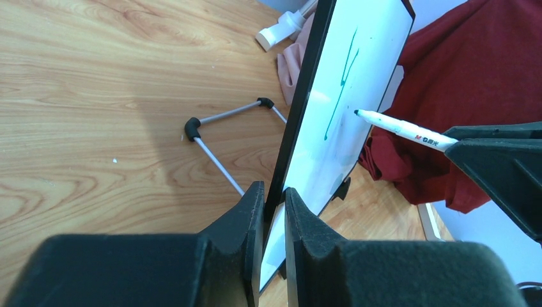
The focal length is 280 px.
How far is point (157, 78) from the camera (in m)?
0.258
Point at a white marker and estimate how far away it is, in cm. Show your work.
Location: (402, 130)
Edge pixels: (354, 111), (450, 146)
Apparent size = √((450 − 354)² + (146 − 111)²) = 102 px
True size ≈ 6.3 cm
Depth = focal length × true size ÷ apparent size = 280 × 6.3 ÷ 102 = 17.3 cm
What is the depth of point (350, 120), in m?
0.210
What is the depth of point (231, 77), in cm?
34.6
